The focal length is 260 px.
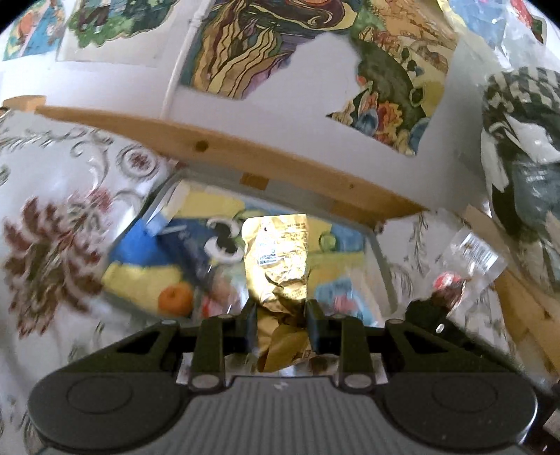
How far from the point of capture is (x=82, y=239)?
224 millimetres

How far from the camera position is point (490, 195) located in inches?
17.57

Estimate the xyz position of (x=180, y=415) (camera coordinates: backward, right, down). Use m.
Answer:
(-0.045, -0.022, 0.038)

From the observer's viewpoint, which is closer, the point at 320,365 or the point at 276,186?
the point at 320,365

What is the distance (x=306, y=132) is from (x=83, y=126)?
405 millimetres

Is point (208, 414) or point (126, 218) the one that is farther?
point (126, 218)

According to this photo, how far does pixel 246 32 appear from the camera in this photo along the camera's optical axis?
0.355m

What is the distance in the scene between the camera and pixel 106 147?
0.275 metres

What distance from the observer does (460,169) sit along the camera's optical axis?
0.573 meters

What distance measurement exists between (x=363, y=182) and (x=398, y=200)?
9.9 cm

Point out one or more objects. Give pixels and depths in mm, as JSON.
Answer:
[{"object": "grey tray", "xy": [380, 259], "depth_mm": 413}]

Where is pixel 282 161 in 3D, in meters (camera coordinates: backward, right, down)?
(-0.444, 0.001, -0.144)

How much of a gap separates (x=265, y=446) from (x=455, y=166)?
749mm

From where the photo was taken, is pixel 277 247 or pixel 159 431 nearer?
pixel 159 431

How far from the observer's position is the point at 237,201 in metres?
0.425

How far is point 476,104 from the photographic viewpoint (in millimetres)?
472

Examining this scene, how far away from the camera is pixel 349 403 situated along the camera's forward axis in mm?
50

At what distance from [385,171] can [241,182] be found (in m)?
0.331
